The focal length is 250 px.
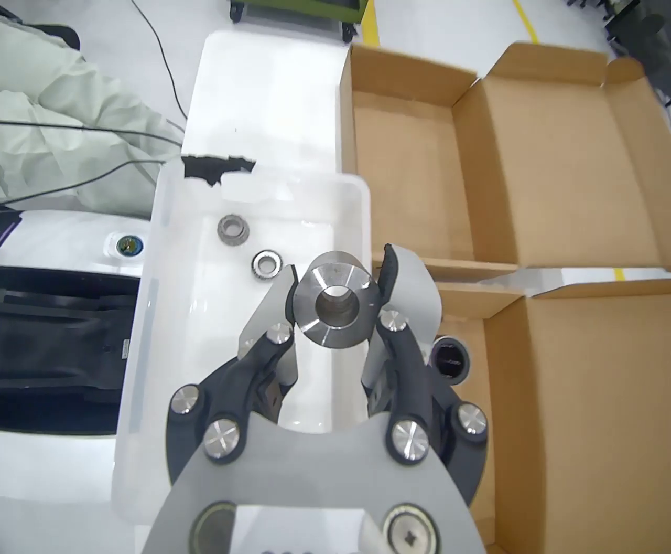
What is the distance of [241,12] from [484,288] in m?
1.65

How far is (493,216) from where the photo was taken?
1.091 feet

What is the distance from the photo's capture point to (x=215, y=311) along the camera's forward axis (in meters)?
0.29

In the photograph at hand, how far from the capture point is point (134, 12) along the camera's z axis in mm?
1093

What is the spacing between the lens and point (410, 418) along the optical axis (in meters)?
0.06

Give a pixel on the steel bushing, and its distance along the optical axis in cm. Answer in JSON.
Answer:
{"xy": [335, 316], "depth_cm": 11.2}

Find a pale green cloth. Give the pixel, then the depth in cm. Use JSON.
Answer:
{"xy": [62, 104], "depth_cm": 45.2}

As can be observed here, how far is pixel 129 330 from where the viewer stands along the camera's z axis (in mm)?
557

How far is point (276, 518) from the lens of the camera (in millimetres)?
45

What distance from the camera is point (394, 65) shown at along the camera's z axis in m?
0.36

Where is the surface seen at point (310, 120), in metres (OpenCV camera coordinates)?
(-0.022, -0.221, 0.373)

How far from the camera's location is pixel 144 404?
0.19 meters

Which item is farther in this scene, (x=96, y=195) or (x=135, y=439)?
(x=96, y=195)

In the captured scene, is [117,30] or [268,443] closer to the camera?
[268,443]

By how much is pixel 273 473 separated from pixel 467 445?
49mm

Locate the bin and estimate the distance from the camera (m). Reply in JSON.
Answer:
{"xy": [168, 199], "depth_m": 0.227}

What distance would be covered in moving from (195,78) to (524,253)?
1.39m

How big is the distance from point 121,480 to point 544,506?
398 millimetres

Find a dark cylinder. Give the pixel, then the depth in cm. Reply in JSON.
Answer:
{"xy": [450, 360], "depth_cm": 25.7}

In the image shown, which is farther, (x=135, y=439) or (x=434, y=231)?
(x=434, y=231)

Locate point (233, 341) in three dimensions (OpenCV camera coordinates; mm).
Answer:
(-106, 85, 288)
